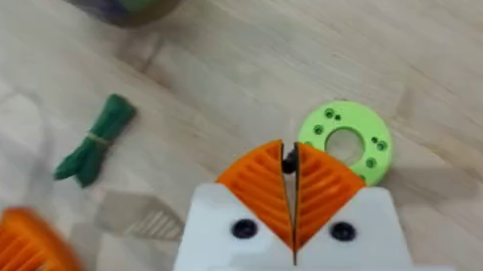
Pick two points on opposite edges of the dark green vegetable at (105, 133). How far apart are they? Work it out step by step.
True size: about 9.0 cm
Opposite edges: (74, 176), (129, 102)
Size in pixels = sqrt((129 - 74)^2 + (176 - 102)^2) = 92 px
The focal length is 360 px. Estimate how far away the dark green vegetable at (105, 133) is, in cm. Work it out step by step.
Depth = focal length * true size / size in pixels = 360 * 9.0 / 92 = 35.2 cm
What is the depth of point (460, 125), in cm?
35.6
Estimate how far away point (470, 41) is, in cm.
36.5
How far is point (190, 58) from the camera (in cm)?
38.6
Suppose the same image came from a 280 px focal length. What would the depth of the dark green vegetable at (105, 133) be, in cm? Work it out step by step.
Depth = focal length * true size / size in pixels = 280 * 9.0 / 92 = 27.4 cm
